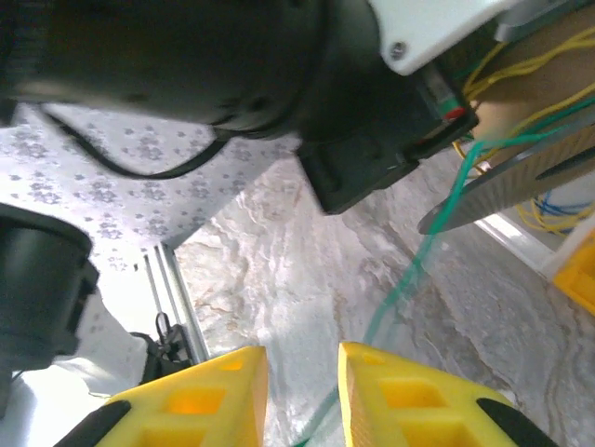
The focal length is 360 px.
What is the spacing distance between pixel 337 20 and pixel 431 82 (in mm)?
42

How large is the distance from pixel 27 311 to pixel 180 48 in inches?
9.07

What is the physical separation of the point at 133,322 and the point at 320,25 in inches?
27.74

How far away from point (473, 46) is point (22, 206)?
69.1 cm

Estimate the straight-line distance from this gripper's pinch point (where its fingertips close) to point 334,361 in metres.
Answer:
0.390

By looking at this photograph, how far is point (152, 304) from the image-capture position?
68.2 cm

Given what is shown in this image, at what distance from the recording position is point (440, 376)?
0.072 metres

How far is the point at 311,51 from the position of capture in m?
0.103

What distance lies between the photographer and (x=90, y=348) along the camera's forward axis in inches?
12.44

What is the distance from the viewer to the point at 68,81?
0.235 ft

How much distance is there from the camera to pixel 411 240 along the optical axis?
0.486m

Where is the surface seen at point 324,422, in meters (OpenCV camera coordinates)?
(0.031, 0.234, 0.425)

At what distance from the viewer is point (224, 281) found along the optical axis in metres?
0.617

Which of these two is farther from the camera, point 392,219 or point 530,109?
point 392,219

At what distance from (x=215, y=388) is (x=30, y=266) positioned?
0.230 m

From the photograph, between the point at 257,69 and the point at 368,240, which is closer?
the point at 257,69

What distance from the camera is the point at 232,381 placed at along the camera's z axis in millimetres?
72

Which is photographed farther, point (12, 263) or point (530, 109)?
point (12, 263)

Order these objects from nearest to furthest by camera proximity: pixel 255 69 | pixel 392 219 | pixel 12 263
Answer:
pixel 255 69
pixel 12 263
pixel 392 219

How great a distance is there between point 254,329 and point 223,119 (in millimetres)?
478

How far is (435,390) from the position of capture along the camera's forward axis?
6.9 centimetres

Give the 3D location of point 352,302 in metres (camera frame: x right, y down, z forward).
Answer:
(0.072, 0.104, 0.484)

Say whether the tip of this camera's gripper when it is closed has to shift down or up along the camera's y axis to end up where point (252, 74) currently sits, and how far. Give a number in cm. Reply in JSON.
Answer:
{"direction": "up", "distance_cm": 7.4}

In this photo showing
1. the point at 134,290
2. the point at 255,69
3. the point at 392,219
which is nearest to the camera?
the point at 255,69

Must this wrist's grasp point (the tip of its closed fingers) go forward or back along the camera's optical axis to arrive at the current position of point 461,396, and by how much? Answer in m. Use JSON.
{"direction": "back", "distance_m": 0.029}

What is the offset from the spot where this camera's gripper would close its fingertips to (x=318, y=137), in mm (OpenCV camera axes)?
(6, -68, 45)

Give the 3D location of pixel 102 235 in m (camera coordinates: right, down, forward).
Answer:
(-0.377, 0.022, 0.694)
